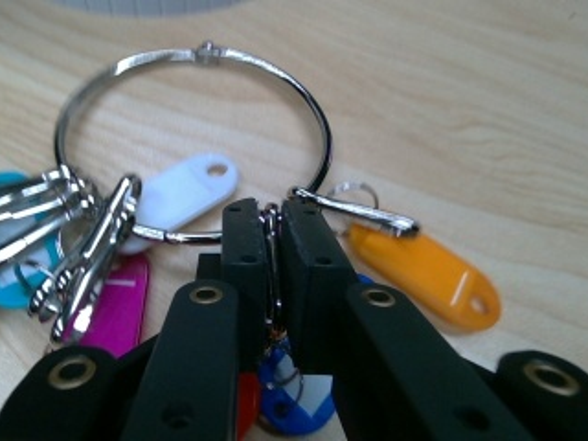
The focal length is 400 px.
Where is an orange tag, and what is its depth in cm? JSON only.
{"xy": [416, 263], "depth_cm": 11.5}
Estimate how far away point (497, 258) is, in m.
0.126
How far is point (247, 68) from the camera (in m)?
0.156
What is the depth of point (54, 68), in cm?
15.0
